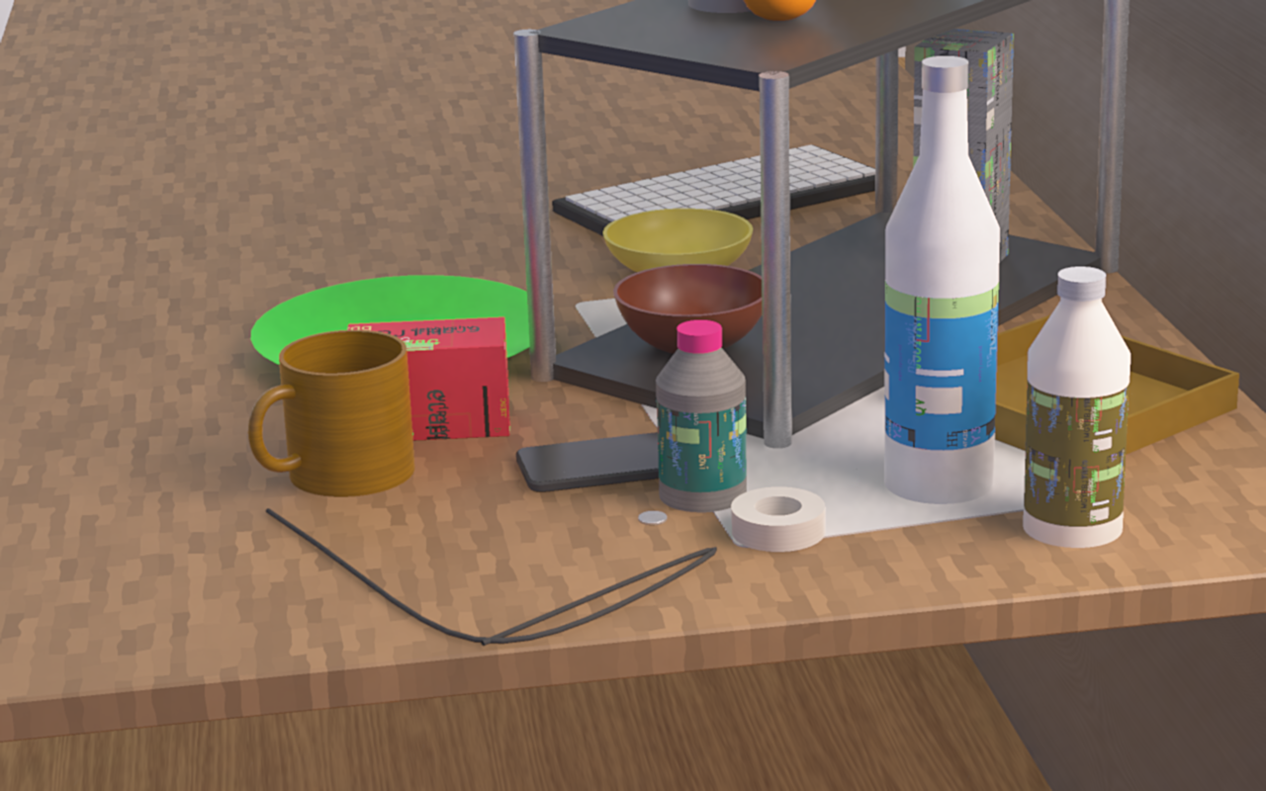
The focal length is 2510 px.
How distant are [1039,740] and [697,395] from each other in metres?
1.624

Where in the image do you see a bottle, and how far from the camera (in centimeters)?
(941, 310), 167.3 centimeters

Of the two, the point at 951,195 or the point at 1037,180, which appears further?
the point at 1037,180

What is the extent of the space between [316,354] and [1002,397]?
514 millimetres

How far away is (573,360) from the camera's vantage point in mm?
1965

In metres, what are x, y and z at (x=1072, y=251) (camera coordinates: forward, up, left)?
(2.172, 0.124, -0.380)

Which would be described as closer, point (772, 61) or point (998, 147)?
point (772, 61)

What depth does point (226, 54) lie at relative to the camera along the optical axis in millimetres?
2986

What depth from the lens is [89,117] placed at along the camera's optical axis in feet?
8.999

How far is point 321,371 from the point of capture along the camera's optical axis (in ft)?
5.980

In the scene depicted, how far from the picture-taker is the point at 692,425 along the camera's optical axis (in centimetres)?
170.1

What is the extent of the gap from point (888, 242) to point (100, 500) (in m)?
0.583

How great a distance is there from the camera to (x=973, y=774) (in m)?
3.193

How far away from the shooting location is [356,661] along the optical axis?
1539 mm

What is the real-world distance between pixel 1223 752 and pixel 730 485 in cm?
101.4

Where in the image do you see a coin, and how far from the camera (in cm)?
[652, 518], 171.6 cm

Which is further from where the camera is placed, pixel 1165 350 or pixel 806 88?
pixel 806 88

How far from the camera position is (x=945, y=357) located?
1685 millimetres

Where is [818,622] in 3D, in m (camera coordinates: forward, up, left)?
(1.574, -0.142, -0.116)
